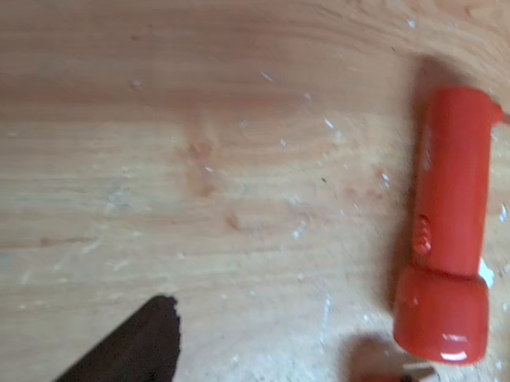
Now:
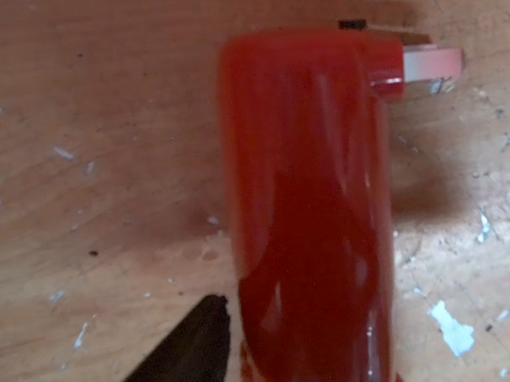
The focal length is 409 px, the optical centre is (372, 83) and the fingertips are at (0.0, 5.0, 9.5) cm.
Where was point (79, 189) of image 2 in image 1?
[329, 144]
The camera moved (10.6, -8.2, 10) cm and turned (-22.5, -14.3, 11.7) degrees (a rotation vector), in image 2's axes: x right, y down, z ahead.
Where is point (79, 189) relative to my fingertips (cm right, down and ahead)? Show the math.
Match in image 1: (329, 144)
Lens distortion: small
With the camera's turn undone = (329, 144) rotated by (22.5, 14.3, -11.7) degrees = (429, -22)
Disparity in x = 429 - 79 = 350 px
Pixels from centre = 429 - 372 = 57 px
Depth = (focal length * move right - pixels from centre * move ahead) / disparity = (409 * 10.6 - 57 * 10) / 350 = (4335.4 - 570) / 350 = 3765.4 / 350 = 10.8 cm
Right of the camera ≈ -7.8 cm
Down from the camera ≈ 2.6 cm
Offset = (right, down, depth) - fingertips = (-7.8, 2.6, 10.8) - (0.0, 5.0, 9.5) = (-7.8, -2.4, 1.3) cm
Is that point where the fingertips would close? no
